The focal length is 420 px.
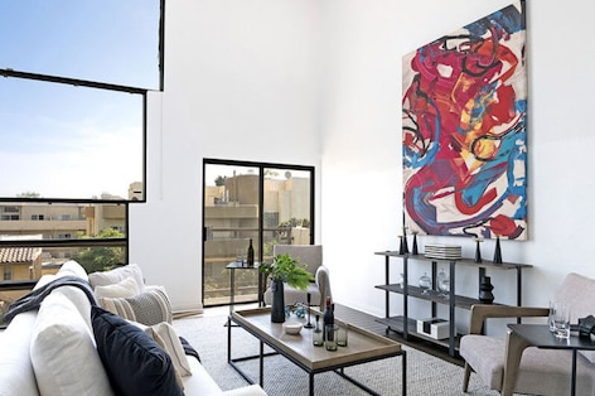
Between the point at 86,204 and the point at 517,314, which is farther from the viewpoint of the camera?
the point at 86,204

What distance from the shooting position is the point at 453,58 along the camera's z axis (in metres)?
4.34

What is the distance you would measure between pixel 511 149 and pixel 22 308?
3892 mm

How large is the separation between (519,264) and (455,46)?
2.24 m

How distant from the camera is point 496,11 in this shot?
397cm

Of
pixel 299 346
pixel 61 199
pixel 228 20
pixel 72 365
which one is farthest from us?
pixel 228 20

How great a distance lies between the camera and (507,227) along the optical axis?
3773mm

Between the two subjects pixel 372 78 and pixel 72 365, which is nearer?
pixel 72 365

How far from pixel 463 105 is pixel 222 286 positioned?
381 centimetres

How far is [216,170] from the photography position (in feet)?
19.1

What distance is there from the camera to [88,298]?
2582mm

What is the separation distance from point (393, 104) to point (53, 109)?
13.3 feet

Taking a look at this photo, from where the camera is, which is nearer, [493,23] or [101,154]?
[493,23]

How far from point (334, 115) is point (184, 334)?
3724 millimetres

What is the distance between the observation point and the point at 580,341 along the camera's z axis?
2.07 metres

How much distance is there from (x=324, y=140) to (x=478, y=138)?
109 inches

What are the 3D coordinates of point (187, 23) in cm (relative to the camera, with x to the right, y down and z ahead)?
(-149, -234, 561)

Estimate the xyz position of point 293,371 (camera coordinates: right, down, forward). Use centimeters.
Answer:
(-4, 140, 332)

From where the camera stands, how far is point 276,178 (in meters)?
6.31

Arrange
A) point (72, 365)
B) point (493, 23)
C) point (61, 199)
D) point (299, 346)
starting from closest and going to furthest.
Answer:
1. point (72, 365)
2. point (299, 346)
3. point (493, 23)
4. point (61, 199)

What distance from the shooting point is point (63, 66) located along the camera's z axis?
4899 millimetres

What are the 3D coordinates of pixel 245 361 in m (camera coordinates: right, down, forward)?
(-0.45, 1.41, 3.53)

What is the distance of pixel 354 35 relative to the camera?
19.3 ft
